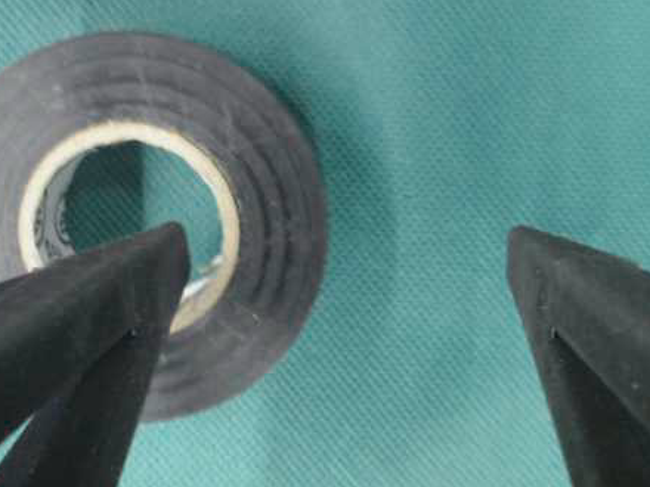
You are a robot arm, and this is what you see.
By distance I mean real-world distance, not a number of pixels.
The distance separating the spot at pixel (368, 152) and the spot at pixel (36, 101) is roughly 58 mm.
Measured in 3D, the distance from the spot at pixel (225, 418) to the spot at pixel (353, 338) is 29 mm.
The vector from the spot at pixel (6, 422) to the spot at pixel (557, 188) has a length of 112 mm.
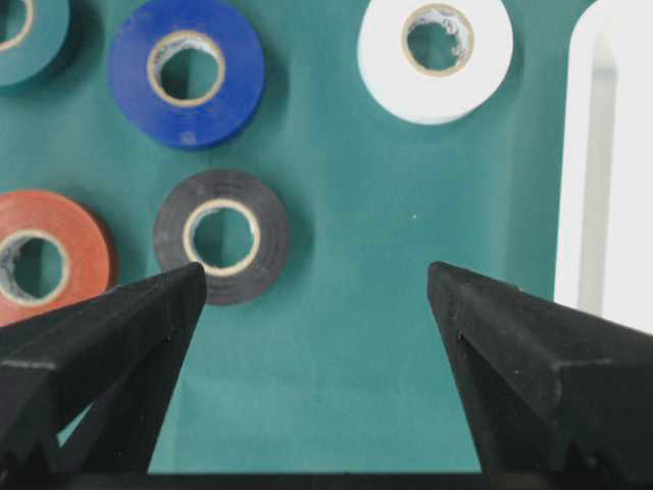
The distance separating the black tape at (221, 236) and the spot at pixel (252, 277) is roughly 31 mm.
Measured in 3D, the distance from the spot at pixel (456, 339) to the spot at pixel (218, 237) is 213 mm.
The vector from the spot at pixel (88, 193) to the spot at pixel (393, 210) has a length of 154 mm.
